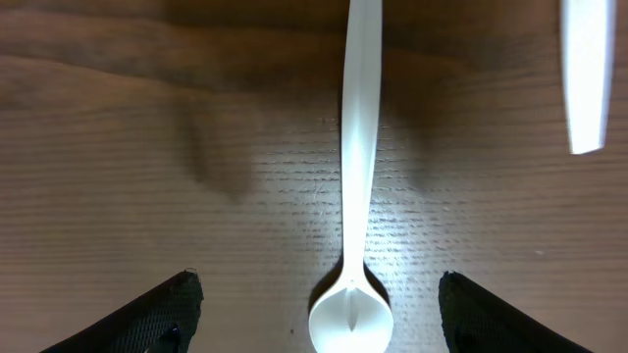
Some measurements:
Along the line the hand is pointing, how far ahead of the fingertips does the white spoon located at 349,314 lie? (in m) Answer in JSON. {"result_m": 0.024}
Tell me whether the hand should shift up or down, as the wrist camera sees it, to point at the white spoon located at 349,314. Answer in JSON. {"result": "down"}
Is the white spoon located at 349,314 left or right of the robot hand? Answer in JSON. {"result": "right"}
